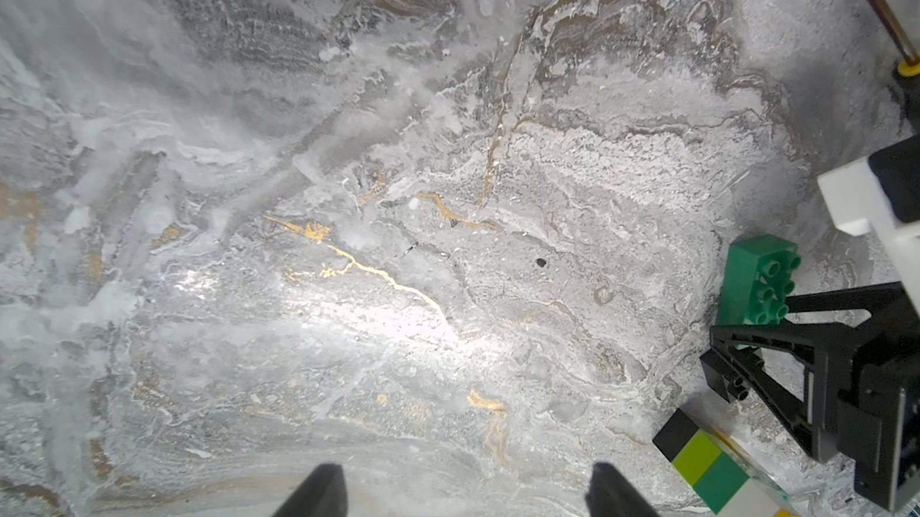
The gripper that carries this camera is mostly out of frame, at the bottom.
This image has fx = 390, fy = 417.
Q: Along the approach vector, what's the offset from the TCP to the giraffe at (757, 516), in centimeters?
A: 8.0 centimeters.
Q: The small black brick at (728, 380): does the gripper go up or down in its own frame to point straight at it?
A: Down.
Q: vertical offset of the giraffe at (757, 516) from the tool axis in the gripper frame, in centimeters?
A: Down by 13.7 centimeters.
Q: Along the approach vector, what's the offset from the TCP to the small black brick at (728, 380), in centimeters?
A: 13.9 centimeters.
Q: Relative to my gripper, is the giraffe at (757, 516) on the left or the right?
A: Right.
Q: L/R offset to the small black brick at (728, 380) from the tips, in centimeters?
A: Right by 17.5 centimeters.
